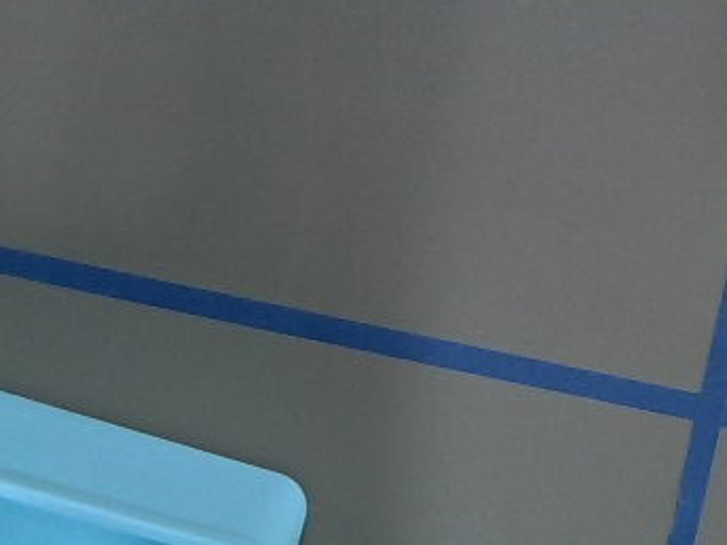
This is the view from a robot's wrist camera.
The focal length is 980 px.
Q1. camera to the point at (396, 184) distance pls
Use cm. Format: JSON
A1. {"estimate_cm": 35.8}

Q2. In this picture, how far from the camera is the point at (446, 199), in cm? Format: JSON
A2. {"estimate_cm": 35.6}

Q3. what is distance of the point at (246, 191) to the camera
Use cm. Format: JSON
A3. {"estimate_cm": 36.5}

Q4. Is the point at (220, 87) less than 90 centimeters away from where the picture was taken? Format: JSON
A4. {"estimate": true}

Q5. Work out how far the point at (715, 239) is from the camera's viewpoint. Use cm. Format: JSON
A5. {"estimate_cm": 34.4}

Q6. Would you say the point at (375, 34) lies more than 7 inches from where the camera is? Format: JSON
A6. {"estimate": true}

